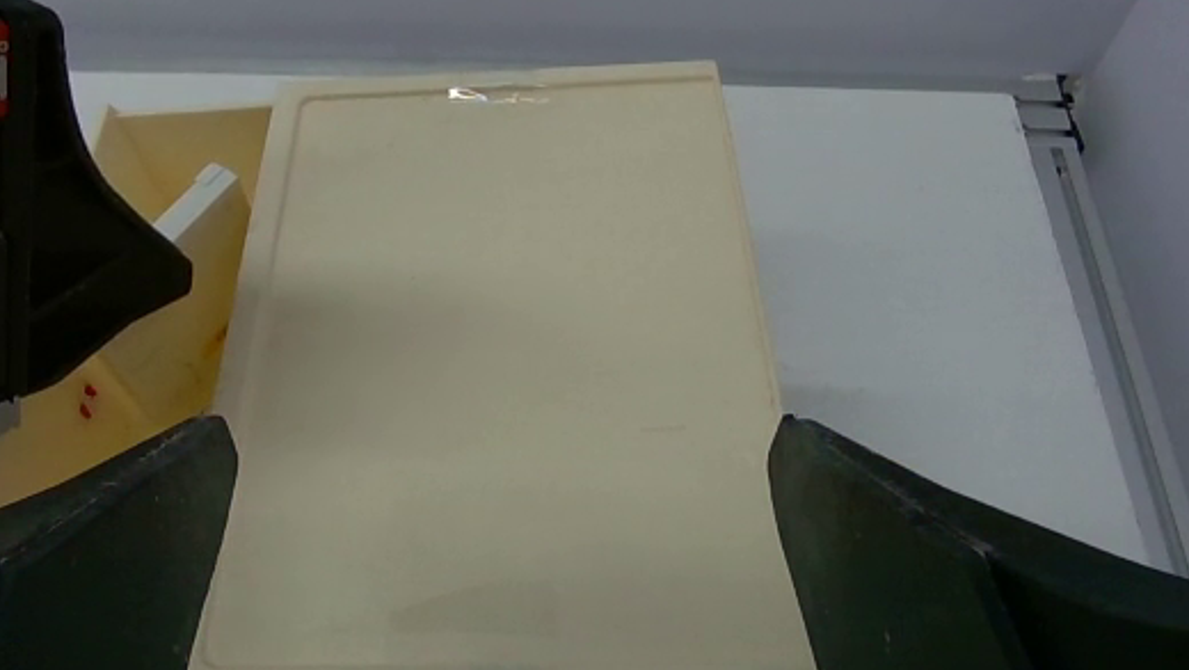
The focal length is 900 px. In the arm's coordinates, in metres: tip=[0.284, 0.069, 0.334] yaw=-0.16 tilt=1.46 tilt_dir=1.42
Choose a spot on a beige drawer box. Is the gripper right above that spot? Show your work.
Beige drawer box: pixel (490, 364)
Spot straight below the gripper: (525, 608)
Offset right in the picture ≈ -0.010 m
Offset up in the picture ≈ 0.073 m
Picture right, in the arm's axes = (cos(yaw), sin(yaw)) = (cos(-0.16), sin(-0.16)) = (0.987, -0.159)
Picture up, in the arm's axes = (-sin(yaw), cos(yaw)) = (0.159, 0.987)
Move = offset right × picture right + offset up × picture up = -0.010 × (0.987, -0.159) + 0.073 × (0.159, 0.987) = (0.002, 0.074) m
Target = tip + move = (0.284, 0.069) + (0.002, 0.074) = (0.286, 0.143) m
Distance to move = √(0.002² + 0.074²) = 0.074 m
Lined up (within 0.02 m)? 0.074 ≥ 0.02, so no
